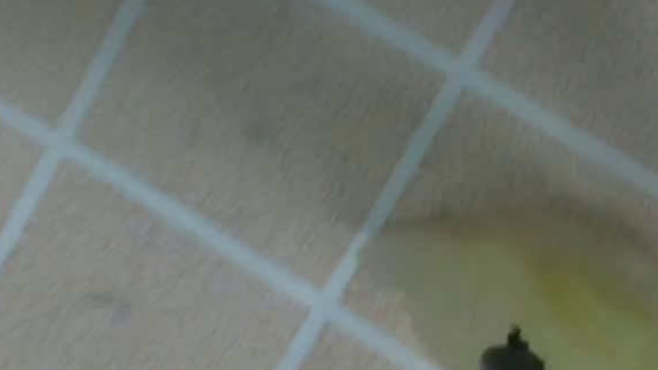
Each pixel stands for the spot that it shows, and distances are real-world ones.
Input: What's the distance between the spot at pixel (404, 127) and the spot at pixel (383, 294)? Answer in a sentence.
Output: From the spot at pixel (404, 127) to the spot at pixel (383, 294) it is 2.8 cm.
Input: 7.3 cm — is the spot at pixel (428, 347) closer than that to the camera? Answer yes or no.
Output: no
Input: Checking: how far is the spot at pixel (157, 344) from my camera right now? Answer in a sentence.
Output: Measured from the camera, the spot at pixel (157, 344) is 17.4 cm away.
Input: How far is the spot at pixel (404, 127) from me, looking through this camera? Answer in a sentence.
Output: The camera sees the spot at pixel (404, 127) at a depth of 17.2 cm.
